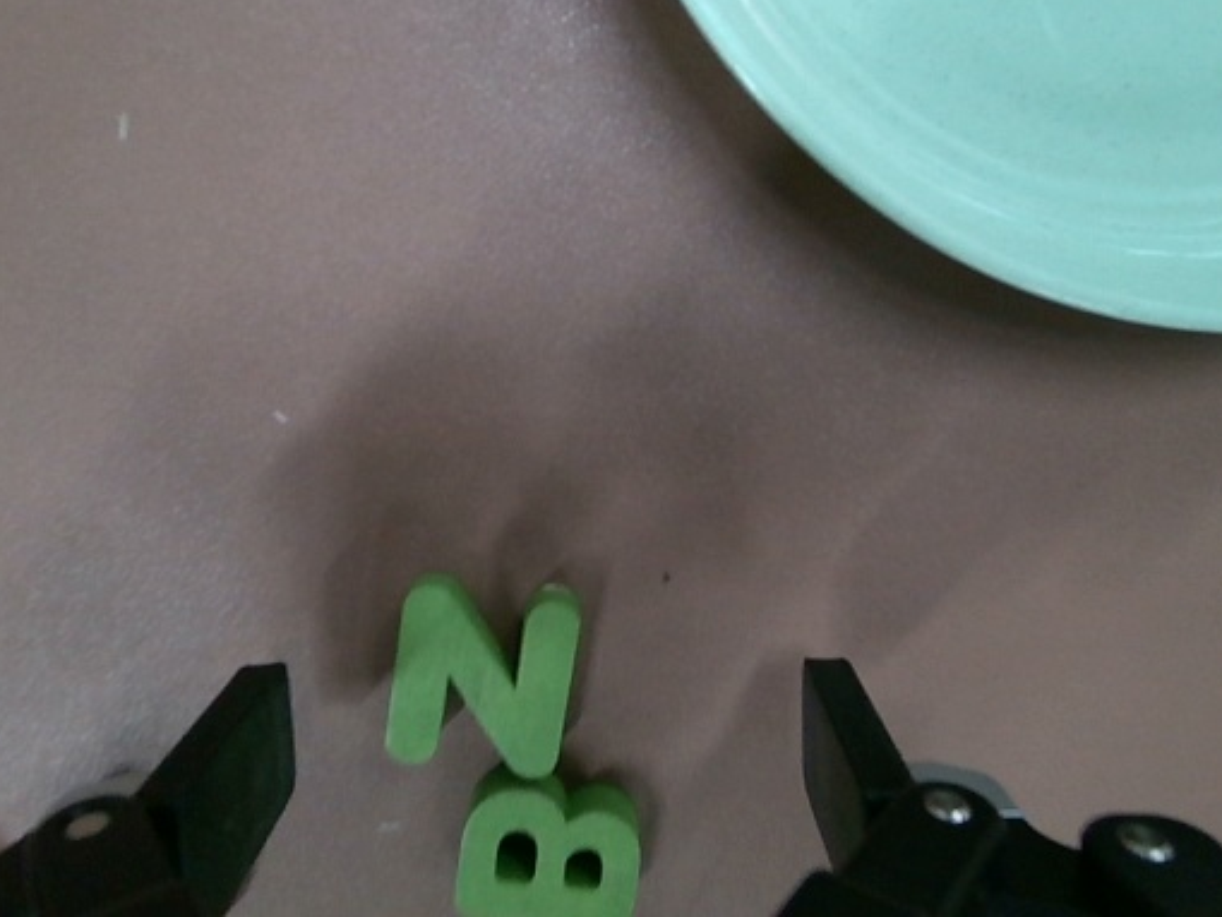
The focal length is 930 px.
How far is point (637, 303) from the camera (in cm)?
15.5
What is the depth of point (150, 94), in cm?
14.8
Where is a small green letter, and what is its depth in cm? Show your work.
Location: (541, 855)
Endpoints: (462, 843), (639, 843)
Size in pixels = 639 − 462 = 177 px
Actual size ≈ 3.1 cm
Depth = focal length × actual size / size in pixels = 930 × 3.1 / 177 = 16.3 cm
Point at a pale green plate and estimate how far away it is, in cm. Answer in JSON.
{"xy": [1052, 3], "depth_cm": 14.9}
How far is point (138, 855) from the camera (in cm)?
9.9
